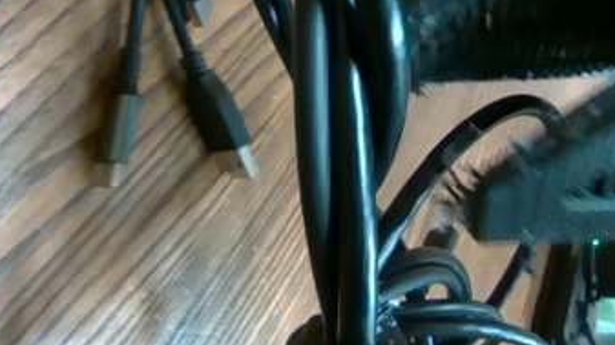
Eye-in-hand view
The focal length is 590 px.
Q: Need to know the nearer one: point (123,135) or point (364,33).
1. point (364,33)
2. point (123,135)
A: 1.
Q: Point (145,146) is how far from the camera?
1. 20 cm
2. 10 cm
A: 1.
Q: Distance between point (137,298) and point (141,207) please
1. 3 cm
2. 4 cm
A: 1.
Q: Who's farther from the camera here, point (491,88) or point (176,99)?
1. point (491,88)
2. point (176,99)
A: 1.
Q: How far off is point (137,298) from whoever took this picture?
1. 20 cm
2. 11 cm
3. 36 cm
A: 1.
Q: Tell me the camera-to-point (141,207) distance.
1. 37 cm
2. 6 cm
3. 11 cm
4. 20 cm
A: 4.
